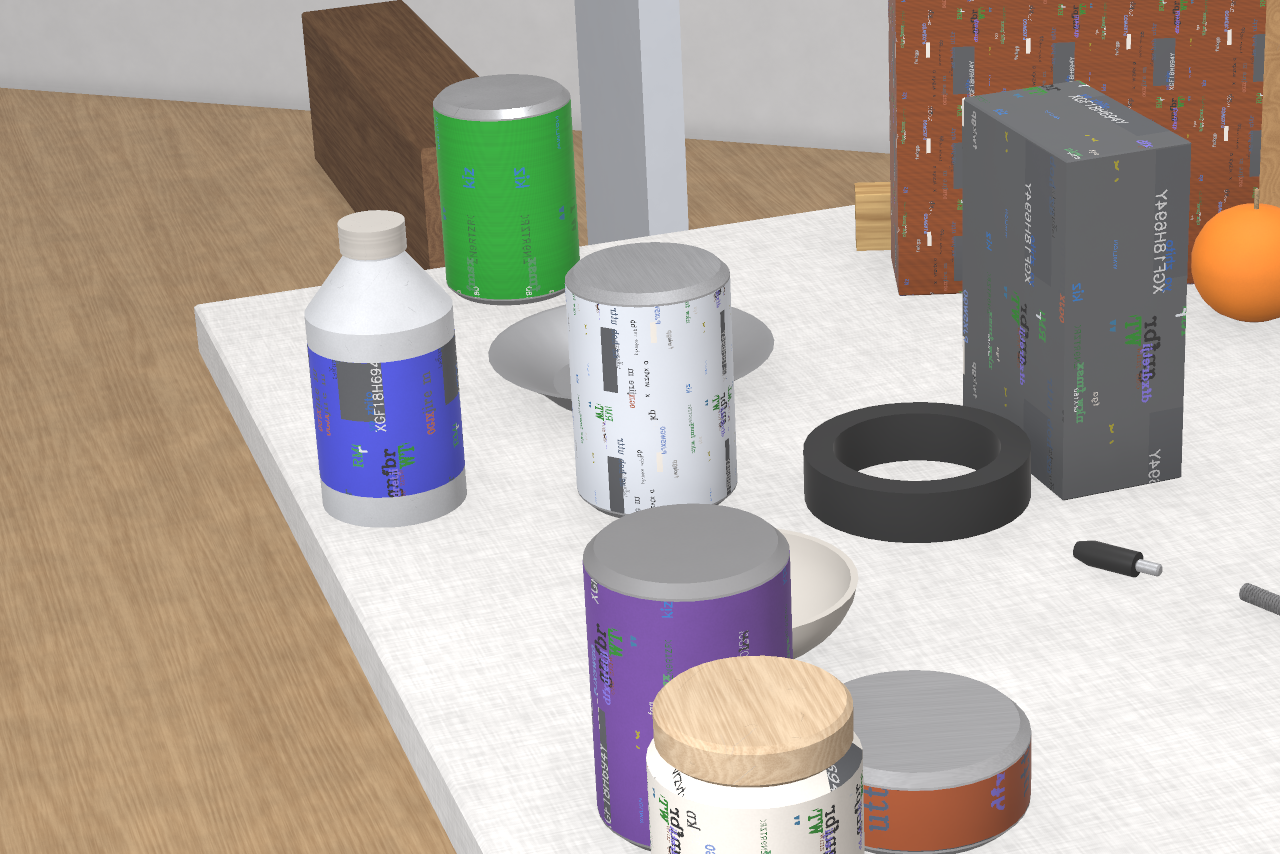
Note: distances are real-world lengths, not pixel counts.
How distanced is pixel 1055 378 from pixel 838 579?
0.540 feet

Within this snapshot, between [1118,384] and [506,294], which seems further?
[506,294]

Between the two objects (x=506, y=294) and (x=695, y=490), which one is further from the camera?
(x=506, y=294)

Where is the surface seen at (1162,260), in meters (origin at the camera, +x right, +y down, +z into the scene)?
(0.230, -0.073, 1.287)

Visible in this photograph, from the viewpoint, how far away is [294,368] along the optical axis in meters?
1.508

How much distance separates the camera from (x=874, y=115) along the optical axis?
4.756 metres

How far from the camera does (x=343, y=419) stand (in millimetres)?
1308

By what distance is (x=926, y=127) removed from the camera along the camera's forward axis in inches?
60.09

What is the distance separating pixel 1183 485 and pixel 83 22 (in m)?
4.184

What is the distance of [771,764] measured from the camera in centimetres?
92.4

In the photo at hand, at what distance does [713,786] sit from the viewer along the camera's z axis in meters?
0.932

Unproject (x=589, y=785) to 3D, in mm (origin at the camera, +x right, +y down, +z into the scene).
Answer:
(-19, 136, 1104)

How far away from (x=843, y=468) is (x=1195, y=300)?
322mm

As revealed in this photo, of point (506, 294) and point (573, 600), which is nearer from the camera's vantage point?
point (573, 600)

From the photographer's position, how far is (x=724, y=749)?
3.031 ft

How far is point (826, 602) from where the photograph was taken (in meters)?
1.206

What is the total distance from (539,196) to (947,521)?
1.219ft
